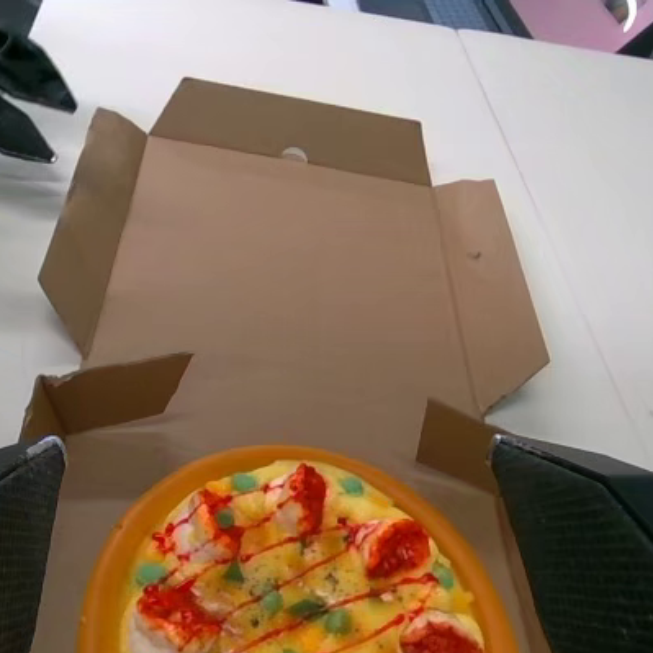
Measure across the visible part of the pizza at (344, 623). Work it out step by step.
True size: about 14.1 cm
Edge pixels: (121, 623), (477, 623)
Apparent size = 477 - 121 = 356 px
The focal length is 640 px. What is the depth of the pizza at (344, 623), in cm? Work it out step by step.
Distance = focal length * true size / apparent size = 640 * 14.1 / 356 = 25.3 cm
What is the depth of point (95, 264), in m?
0.36
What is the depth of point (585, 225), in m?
0.47
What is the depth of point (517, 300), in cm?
37.2
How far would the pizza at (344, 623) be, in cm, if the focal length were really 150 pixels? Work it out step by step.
Distance = focal length * true size / apparent size = 150 * 14.1 / 356 = 5.9 cm
